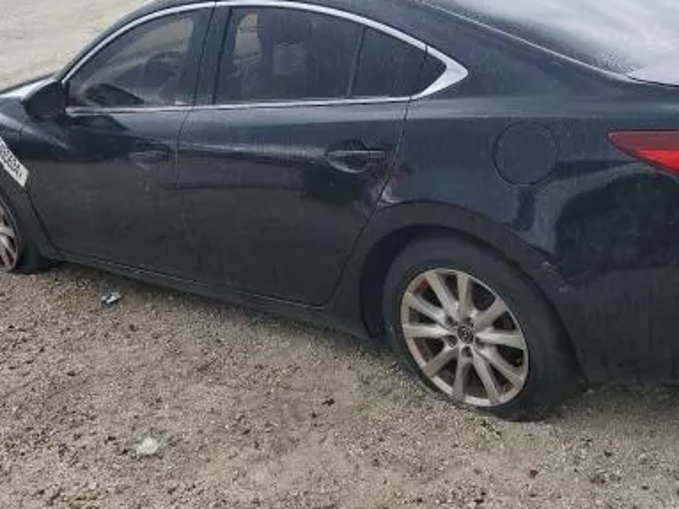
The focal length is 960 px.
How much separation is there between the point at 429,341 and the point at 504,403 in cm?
35

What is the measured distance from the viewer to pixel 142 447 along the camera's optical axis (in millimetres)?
3536

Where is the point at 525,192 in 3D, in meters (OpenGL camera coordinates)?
(0.56, 0.19, -2.86)

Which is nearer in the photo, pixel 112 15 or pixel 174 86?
pixel 174 86

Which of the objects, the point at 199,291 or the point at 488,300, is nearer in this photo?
the point at 488,300

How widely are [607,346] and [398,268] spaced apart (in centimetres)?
78

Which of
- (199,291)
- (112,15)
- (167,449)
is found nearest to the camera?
(167,449)

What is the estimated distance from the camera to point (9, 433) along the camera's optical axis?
3761 millimetres

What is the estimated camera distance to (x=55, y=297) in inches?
194

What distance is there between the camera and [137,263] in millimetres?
4376

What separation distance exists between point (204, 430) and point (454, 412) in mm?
914

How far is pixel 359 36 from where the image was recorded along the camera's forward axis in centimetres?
338

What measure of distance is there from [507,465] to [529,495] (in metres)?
0.16

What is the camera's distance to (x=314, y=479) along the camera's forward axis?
3196mm

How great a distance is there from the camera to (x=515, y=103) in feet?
9.59

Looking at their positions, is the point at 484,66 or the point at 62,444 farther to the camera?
the point at 62,444

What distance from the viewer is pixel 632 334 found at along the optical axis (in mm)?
2831

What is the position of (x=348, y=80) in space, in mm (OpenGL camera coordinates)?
(31, 617, -3403)

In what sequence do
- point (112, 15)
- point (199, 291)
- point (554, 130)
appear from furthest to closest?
point (112, 15), point (199, 291), point (554, 130)

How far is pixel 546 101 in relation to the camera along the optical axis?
286 centimetres

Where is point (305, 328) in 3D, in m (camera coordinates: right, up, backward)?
(-0.14, -0.32, -4.20)

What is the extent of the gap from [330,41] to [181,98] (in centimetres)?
82

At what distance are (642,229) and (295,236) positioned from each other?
4.44 ft
